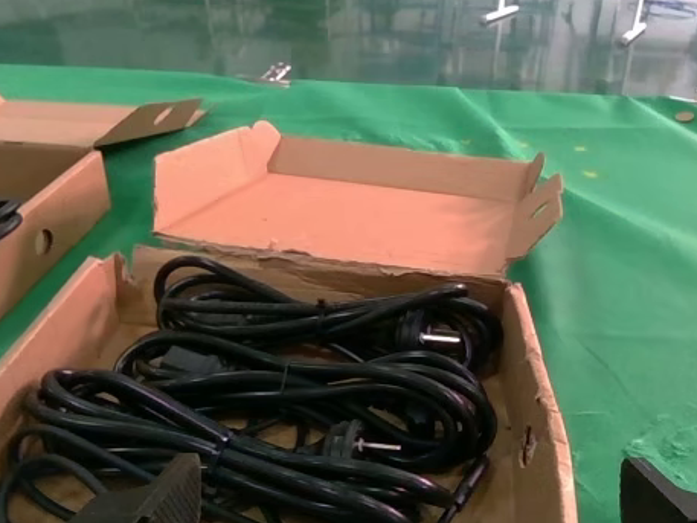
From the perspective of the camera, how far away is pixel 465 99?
0.65 meters

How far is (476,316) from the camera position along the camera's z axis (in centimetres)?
32.7

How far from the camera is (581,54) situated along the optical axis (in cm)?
284.4

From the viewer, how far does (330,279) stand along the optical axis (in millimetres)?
356

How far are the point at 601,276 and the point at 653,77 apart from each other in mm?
2684

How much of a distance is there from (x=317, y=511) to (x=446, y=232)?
0.23 meters

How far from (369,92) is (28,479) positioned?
0.53 meters

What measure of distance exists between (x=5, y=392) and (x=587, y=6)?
3862mm

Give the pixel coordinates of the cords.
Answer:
(282, 392)

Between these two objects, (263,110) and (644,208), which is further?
(263,110)

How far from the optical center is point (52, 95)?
722 mm

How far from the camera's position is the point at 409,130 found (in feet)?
1.96

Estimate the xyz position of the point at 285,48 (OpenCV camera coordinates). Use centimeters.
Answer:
(-32.9, -113.3, 313.7)

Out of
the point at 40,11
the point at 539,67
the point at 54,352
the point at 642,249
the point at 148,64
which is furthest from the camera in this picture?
the point at 40,11

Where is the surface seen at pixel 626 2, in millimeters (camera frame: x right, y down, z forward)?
(1701, -1589, 3447)

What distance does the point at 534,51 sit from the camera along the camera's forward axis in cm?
291.1

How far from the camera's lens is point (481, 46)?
118.37 inches

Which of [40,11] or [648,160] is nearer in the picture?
[648,160]
